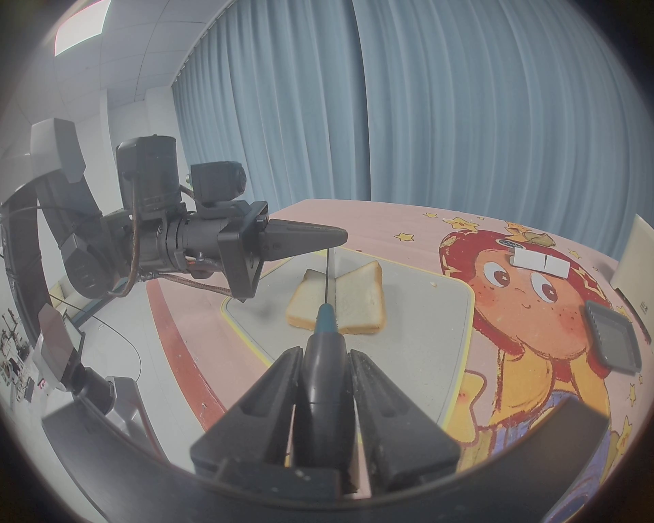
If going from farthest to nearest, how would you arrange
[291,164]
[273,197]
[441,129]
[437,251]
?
[273,197] → [291,164] → [441,129] → [437,251]

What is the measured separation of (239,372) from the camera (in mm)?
132

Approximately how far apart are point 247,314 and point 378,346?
0.147 meters

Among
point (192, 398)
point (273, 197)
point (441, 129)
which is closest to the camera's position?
point (192, 398)

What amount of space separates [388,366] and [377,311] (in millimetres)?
48

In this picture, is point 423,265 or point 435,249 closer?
point 423,265

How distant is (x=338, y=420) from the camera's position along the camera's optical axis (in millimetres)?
56

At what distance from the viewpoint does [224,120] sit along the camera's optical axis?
1.358 meters

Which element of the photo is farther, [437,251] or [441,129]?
[441,129]

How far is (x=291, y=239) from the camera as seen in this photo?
14.6 centimetres

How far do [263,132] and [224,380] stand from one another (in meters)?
1.674

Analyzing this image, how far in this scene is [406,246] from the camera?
0.915ft

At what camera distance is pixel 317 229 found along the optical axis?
0.492 ft

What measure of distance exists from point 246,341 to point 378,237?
267 millimetres

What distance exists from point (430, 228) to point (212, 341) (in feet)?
1.329

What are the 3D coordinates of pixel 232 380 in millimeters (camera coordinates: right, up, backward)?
(-82, -104, -125)

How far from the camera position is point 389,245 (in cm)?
28.8

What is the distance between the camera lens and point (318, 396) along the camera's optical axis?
0.063m

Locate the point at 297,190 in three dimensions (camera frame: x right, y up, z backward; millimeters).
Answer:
(-239, 582, -1379)

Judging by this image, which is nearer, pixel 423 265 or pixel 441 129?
pixel 423 265

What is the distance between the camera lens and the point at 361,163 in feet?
3.084

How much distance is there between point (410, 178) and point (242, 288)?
3.252ft

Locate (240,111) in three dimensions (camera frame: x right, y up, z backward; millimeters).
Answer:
(-776, 1355, -1195)
